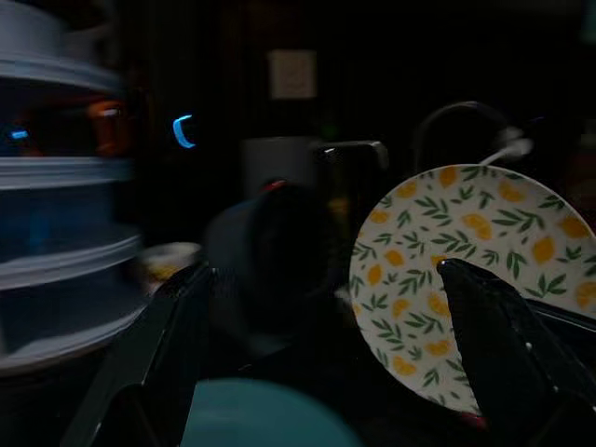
Question: distance camera the spot at pixel (127,305)
Use centimetres.
Answer: about 47.6 cm

Question: distance camera the spot at pixel (568,278)
Use centimetres.
Answer: about 26.0 cm

Question: distance camera the spot at pixel (140,296)
Use centimetres.
Answer: about 49.3 cm

Question: distance camera the spot at pixel (32,74)
Use centimetres.
Answer: about 38.3 cm

Question: distance camera the spot at pixel (120,320)
Use centimetres.
Answer: about 45.5 cm

Question: distance camera the spot at pixel (32,335)
Use centimetres.
Answer: about 40.7 cm

Question: So how far away from us is the spot at pixel (25,382) in this picture? Use centimetres.
Answer: about 38.4 cm

Question: Please give distance of the spot at pixel (127,305) from the spot at pixel (25,382). Use centimetres.
Answer: about 12.4 cm

